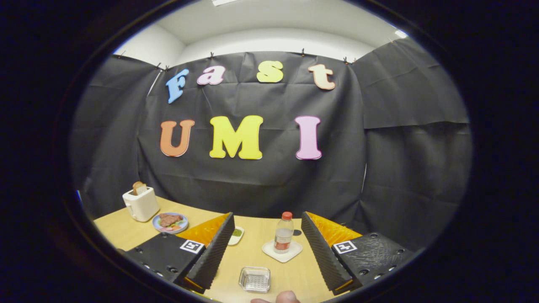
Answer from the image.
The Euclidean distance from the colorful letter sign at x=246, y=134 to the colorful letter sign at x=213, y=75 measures 56.0 centimetres.
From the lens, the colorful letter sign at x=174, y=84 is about 69.5 centimetres away.
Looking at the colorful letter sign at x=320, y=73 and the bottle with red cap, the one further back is the colorful letter sign.
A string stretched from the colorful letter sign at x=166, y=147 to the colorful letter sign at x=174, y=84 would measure 57.0 centimetres.
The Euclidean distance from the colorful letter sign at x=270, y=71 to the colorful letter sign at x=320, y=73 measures 33.9 centimetres.
